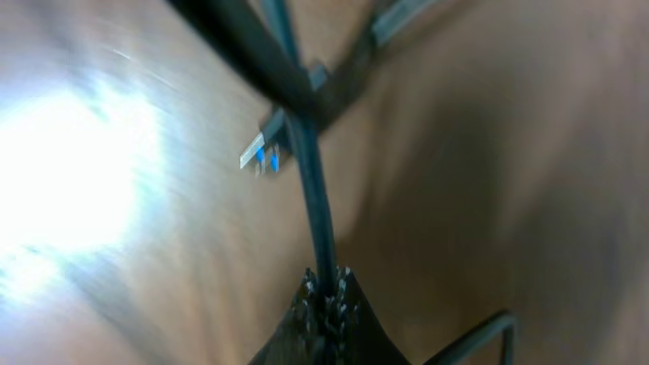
Give me the depth of the spot at pixel (x=290, y=325).
68 millimetres
What is the Euclidean distance between the spot at pixel (x=290, y=325) and the spot at pixel (x=542, y=173)?
125 millimetres
Depth to the spot at pixel (x=439, y=317), please.
135 millimetres
Depth estimate for the spot at pixel (x=347, y=187), please.
119 millimetres
If I'm looking through this camera, how far away is the spot at pixel (x=542, y=173)?
137 millimetres
What depth would a depth sensor at the camera report for the spot at pixel (x=288, y=275)?
119 millimetres
